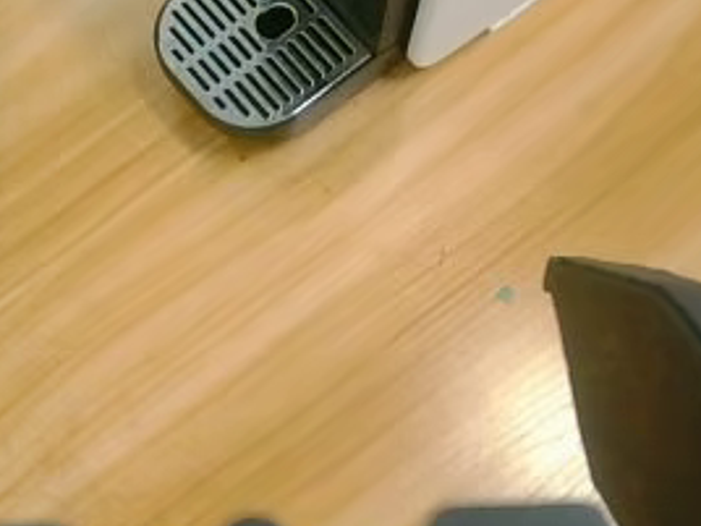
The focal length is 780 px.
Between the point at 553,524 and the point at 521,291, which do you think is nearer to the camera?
the point at 553,524

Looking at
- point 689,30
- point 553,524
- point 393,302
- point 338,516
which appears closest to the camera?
point 553,524

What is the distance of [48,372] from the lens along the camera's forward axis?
1.067 ft

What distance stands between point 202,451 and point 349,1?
0.20 meters

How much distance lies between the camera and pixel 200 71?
0.35 metres

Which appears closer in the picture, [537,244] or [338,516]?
[338,516]

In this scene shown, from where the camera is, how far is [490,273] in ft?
1.18

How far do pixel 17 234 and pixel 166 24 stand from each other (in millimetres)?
117

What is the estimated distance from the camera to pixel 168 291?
1.125 ft

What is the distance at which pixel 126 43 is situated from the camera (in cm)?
38.3

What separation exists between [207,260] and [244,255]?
17 mm

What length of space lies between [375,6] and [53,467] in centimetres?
23.5

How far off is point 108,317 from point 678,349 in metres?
0.28

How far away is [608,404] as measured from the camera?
0.11 metres

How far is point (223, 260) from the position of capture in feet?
1.15

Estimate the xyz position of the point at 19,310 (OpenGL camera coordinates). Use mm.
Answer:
(-148, -20, -333)

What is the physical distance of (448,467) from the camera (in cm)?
32.8

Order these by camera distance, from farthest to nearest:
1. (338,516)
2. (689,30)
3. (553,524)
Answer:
(689,30) > (338,516) > (553,524)

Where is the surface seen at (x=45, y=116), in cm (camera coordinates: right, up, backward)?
(-14.5, 7.0, -36.6)

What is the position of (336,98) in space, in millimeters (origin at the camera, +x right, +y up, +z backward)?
(-7, 74, -365)

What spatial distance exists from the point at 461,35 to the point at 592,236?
4.30 inches

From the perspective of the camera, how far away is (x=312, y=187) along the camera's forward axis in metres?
0.37
